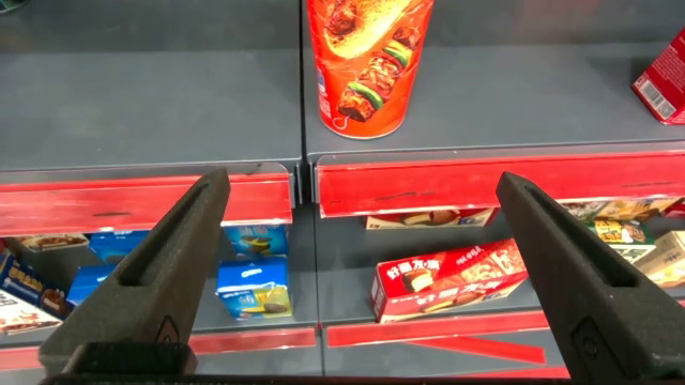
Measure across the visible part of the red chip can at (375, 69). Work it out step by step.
Physical span ≈ 6.1 cm
Edges: (316, 69), (416, 69)
Apparent span = 416 − 316 = 100 px
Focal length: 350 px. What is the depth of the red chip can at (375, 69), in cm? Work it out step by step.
Distance from the camera = focal length × physical span ÷ apparent span = 350 × 6.1 ÷ 100 = 21.4 cm
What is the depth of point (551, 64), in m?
0.291
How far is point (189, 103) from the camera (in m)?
0.268
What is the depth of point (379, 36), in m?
0.185
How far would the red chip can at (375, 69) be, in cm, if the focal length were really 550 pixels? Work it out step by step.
Distance from the camera = focal length × physical span ÷ apparent span = 550 × 6.1 ÷ 100 = 33.5 cm
